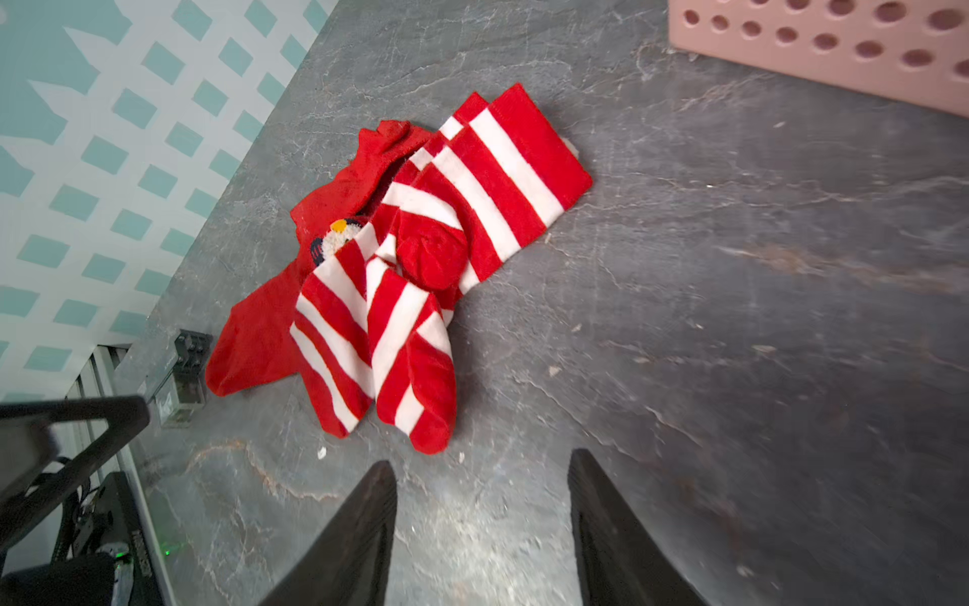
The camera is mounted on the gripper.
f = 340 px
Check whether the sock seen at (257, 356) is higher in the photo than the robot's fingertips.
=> Yes.
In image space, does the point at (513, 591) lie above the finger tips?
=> No.
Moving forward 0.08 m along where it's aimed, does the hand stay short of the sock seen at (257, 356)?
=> yes
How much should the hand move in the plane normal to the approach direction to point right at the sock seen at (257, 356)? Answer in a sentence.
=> The gripper should go 187 mm to the left and 84 mm down.
